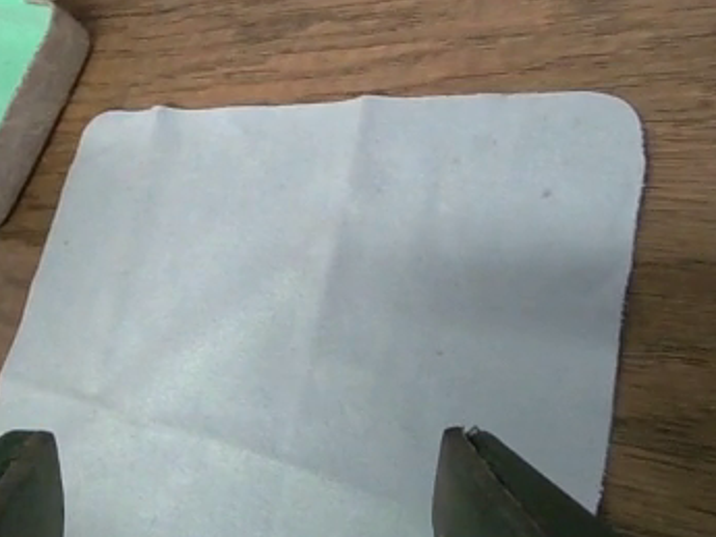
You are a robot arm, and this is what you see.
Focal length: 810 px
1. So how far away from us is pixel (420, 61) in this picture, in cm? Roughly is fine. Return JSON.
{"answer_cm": 16}
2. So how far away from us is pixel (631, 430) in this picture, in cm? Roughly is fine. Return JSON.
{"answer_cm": 13}
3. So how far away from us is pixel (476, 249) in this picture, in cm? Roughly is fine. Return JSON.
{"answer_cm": 15}
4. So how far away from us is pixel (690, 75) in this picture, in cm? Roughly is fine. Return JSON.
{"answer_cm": 14}
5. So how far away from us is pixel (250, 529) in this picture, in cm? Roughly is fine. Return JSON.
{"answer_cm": 15}
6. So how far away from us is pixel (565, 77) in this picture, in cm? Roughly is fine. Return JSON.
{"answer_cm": 15}
